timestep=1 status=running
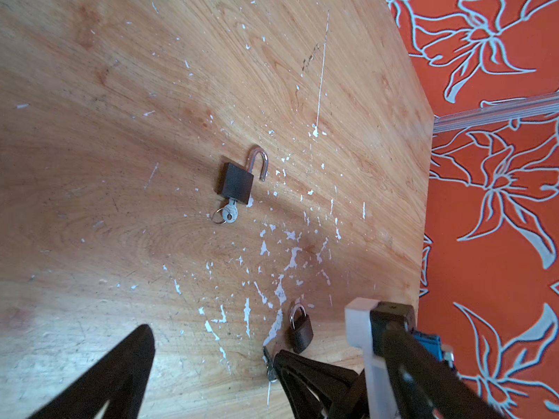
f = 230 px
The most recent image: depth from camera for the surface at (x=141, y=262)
around 16.8 cm
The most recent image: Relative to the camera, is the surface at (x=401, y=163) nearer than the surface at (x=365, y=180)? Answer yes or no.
no
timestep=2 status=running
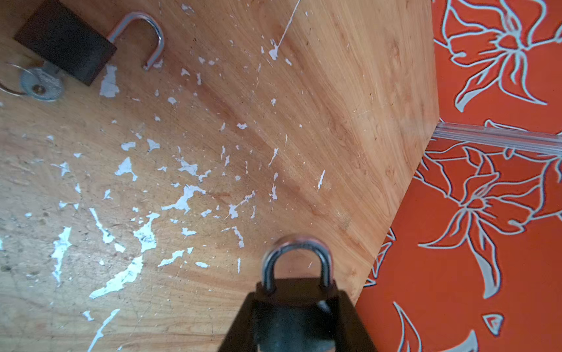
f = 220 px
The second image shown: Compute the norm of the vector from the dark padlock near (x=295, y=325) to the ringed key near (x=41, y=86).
around 17.8 cm
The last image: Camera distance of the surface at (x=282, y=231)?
around 30.2 cm
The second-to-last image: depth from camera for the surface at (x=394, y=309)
around 18.0 cm
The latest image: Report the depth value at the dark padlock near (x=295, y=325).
around 8.2 cm
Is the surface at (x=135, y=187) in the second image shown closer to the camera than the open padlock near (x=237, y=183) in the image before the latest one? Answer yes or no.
yes
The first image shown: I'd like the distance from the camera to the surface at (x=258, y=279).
around 24.9 cm
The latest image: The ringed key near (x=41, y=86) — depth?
around 13.3 cm
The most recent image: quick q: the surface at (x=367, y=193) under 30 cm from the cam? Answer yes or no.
no
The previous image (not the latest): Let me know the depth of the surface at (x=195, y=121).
around 19.5 cm
